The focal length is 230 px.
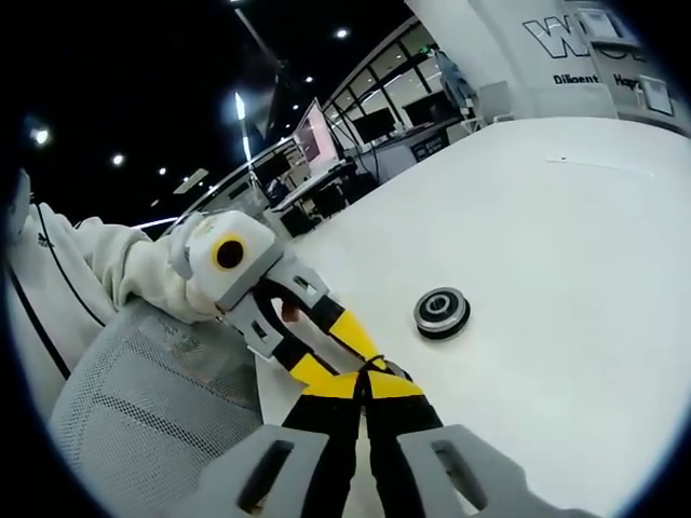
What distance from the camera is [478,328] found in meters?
0.15

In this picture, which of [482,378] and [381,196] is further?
[381,196]

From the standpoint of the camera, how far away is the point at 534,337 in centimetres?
11.4

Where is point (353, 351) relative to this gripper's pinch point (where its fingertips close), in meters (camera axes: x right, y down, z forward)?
(-0.006, -0.004, 0.022)

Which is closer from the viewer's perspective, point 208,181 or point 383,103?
point 383,103

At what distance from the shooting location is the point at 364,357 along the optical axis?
141 mm

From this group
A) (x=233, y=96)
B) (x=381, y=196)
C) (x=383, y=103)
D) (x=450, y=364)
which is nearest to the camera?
(x=450, y=364)

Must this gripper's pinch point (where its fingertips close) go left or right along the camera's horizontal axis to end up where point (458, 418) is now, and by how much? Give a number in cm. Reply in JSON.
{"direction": "right", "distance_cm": 5.7}

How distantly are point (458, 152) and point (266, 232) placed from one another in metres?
0.64

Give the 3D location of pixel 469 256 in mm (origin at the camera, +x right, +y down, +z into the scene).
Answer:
(117, -10, 218)

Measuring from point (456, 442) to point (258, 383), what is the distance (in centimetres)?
23.7

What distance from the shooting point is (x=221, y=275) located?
151 millimetres

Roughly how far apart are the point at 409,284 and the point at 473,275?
0.07 meters

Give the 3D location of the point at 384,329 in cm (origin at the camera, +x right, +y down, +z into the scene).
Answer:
(2.6, 5.8, 19.9)

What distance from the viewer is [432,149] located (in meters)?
1.95

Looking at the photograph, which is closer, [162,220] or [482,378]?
[482,378]

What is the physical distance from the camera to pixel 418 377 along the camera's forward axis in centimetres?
14.4

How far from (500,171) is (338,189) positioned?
3.22m

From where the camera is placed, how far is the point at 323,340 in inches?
9.04

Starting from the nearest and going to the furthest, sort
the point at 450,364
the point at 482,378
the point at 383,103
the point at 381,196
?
the point at 482,378, the point at 450,364, the point at 381,196, the point at 383,103

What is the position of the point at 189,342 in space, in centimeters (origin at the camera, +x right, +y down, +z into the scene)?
(-22.1, 10.3, 23.2)

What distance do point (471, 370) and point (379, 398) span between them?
85mm

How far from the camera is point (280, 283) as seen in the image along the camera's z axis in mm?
178

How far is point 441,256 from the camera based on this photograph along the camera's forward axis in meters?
0.24

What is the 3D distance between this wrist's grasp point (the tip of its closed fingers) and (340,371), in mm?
68

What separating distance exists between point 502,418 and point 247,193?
5159mm

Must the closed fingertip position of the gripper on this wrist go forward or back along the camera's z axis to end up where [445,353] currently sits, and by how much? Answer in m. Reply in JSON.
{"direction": "forward", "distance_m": 0.023}
